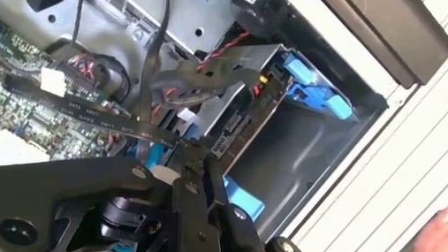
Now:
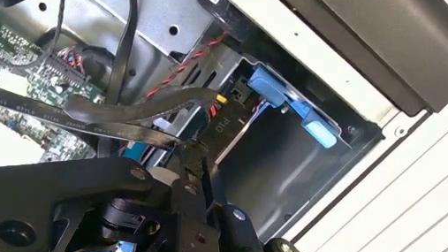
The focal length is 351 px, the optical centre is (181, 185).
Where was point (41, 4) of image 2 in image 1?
[51, 16]
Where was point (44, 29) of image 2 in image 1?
[52, 39]
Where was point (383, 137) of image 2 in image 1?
[387, 106]
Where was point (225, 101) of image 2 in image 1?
[266, 81]
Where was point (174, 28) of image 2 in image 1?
[199, 30]
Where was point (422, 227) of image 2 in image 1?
[382, 216]
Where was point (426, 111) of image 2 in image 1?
[417, 85]
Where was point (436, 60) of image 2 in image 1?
[423, 45]
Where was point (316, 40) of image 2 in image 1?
[342, 27]
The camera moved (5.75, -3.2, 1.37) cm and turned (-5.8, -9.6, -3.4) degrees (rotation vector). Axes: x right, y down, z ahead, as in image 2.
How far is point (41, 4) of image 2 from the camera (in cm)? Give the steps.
In image 1: (51, 16)
Lens distortion: small
With the camera's turn undone = (51, 16) rotated by (5.8, 9.6, 3.4) degrees = (120, -27)
Shift in x = 120 - 41 = 79 px
Pixels from centre = 120 - 181 = -61 px
Depth = (focal length × move right - pixels from centre × move ahead) / shift = (351 × 5.75 - (-61) × 1.37) / 79 = (2018.25 - (-83.57)) / 79 = 2101.82 / 79 = 26.6 cm
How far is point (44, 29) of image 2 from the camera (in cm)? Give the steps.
In image 1: (52, 39)
Lens distortion: small
With the camera's turn undone = (52, 39) rotated by (5.8, 9.6, 3.4) degrees = (121, -3)
Shift in x = 121 - 44 = 77 px
Pixels from centre = 121 - 181 = -60 px
Depth = (focal length × move right - pixels from centre × move ahead) / shift = (351 × 5.75 - (-60) × 1.37) / 77 = (2018.25 - (-82.2)) / 77 = 2100.45 / 77 = 27.3 cm
